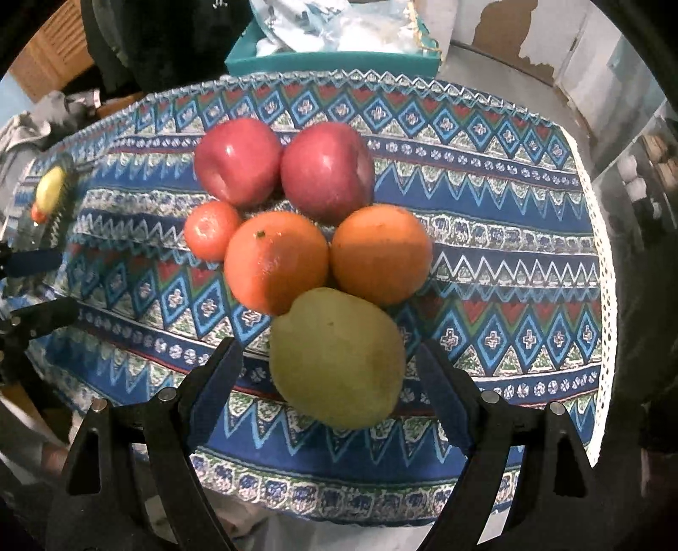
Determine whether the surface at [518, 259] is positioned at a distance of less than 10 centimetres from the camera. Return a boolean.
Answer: False
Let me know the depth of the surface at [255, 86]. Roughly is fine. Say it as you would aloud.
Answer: Twenty-three centimetres
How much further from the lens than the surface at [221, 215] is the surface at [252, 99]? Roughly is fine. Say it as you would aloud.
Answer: Six centimetres
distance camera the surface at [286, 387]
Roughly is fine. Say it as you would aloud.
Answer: Twelve centimetres
